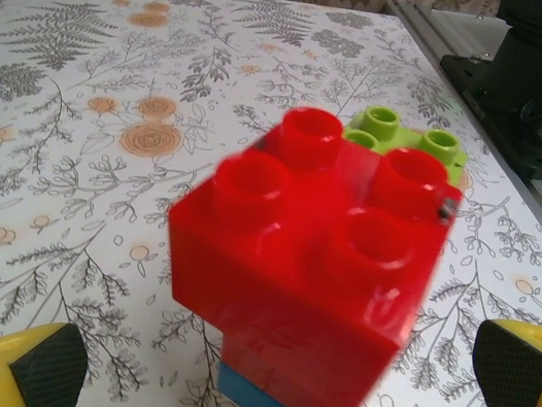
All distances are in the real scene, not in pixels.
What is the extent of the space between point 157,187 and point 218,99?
4.39 inches

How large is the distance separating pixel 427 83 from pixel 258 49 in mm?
170

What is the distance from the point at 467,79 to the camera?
0.387 m

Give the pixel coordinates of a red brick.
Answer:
(318, 245)

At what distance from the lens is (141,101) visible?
0.298 m

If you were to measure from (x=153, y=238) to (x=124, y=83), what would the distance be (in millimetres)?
166

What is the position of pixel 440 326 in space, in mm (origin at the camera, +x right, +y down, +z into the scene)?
(80, 58, 190)

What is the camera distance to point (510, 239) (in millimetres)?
242

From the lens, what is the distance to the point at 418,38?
48.7cm

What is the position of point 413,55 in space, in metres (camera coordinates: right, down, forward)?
(0.159, -0.165, 0.442)

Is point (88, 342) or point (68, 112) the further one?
point (68, 112)

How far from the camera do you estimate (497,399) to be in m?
0.086

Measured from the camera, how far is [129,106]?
0.291 meters

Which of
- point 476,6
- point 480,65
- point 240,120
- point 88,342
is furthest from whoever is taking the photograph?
point 476,6

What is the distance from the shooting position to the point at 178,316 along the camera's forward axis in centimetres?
17.5

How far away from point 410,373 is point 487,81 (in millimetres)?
288

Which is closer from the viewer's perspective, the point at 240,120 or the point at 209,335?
the point at 209,335

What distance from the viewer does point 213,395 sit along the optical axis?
154mm
